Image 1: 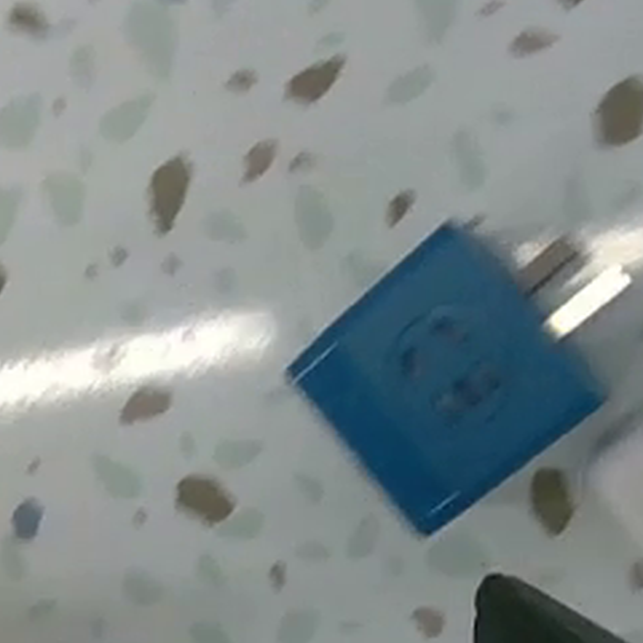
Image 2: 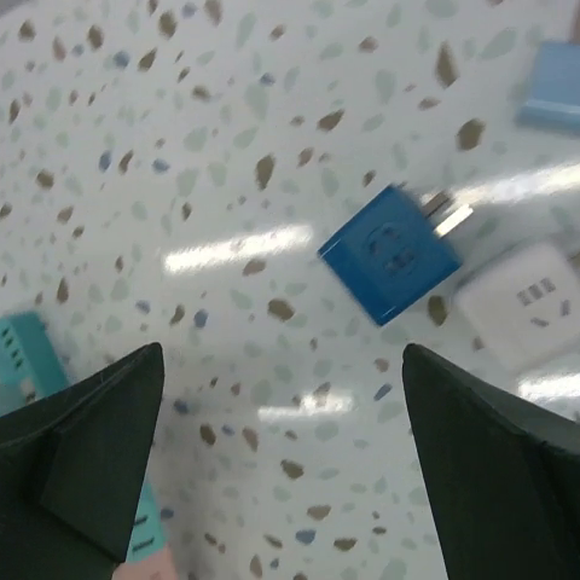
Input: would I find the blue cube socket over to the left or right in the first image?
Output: right
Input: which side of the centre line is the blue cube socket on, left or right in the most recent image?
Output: right
